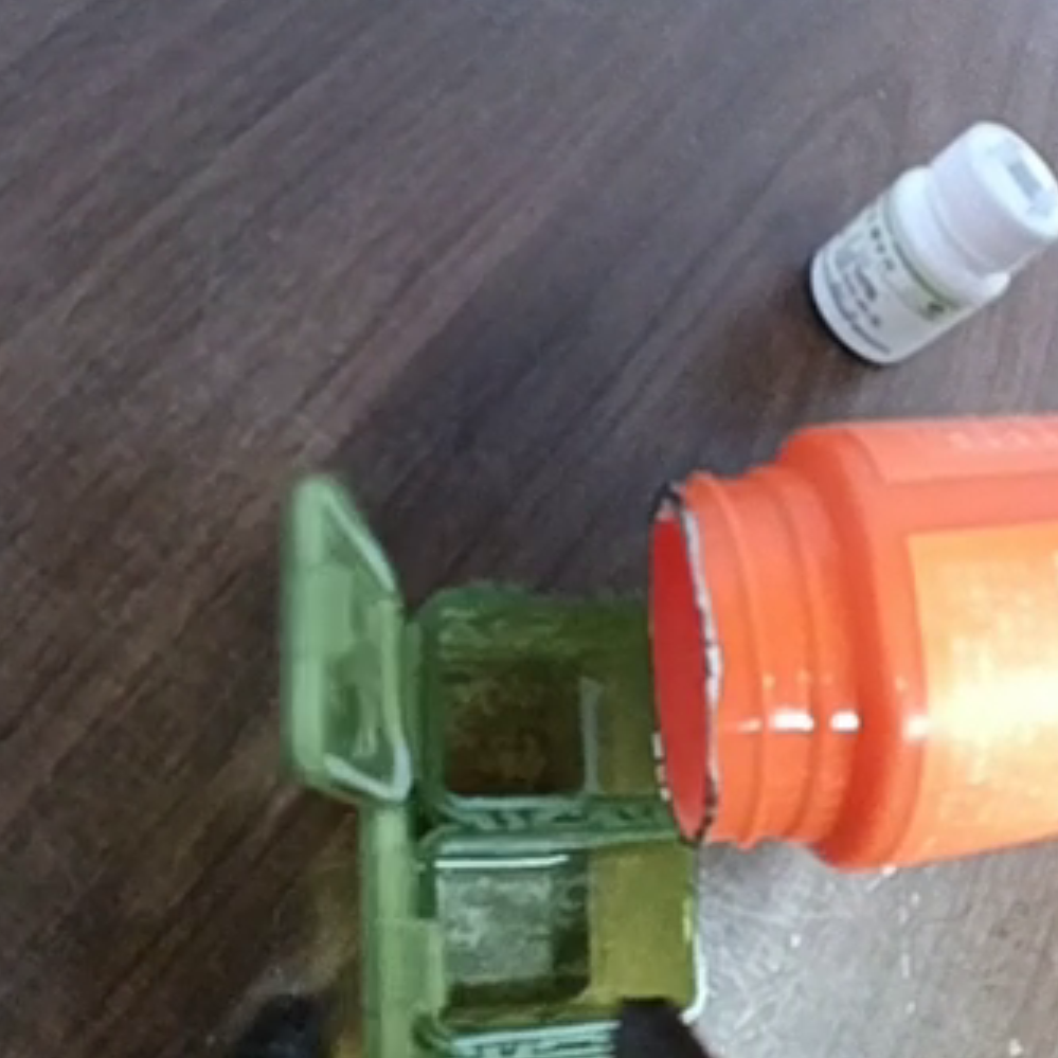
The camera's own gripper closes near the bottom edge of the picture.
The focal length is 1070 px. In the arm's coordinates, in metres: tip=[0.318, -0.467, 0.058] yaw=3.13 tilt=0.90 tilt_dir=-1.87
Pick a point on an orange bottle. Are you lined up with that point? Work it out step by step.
Orange bottle: at (945, 637)
Going straight down, the gripper lands at: (352, 1018)
Gap right in the picture ≈ 0.040 m
Gap up in the picture ≈ 0.037 m
Picture right, in the arm's axes = (cos(yaw), sin(yaw)) = (cos(3.13), sin(3.13)) = (-1.000, 0.012)
Picture up, in the arm's axes = (-sin(yaw), cos(yaw)) = (-0.012, -1.000)
Move = gap right * picture right + gap up * picture up = 0.040 * (-1.000, 0.012) + 0.037 * (-0.012, -1.000) = (-0.040, -0.037) m
New position = tip + move = (0.318, -0.467) + (-0.040, -0.037) = (0.278, -0.504) m
Length of the move = sqrt((-0.040)^2 + (-0.037)^2) = 0.054 m
Lined up (within 0.02 m)? 0.054 >= 0.02, so no
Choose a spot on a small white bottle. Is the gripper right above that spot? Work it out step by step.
Small white bottle: at (964, 220)
Going straight down, the gripper lands at: (352, 1018)
Gap right in the picture ≈ 0.094 m
Gap up in the picture ≈ 0.128 m
Picture right, in the arm's axes = (cos(yaw), sin(yaw)) = (cos(3.13), sin(3.13)) = (-1.000, 0.012)
Picture up, in the arm's axes = (-sin(yaw), cos(yaw)) = (-0.012, -1.000)
Move = gap right * picture right + gap up * picture up = 0.094 * (-1.000, 0.012) + 0.128 * (-0.012, -1.000) = (-0.096, -0.127) m
New position = tip + move = (0.318, -0.467) + (-0.096, -0.127) = (0.222, -0.594) m
Length of the move = sqrt((-0.096)^2 + (-0.127)^2) = 0.159 m
Lined up (within 0.02 m)? 0.159 >= 0.02, so no
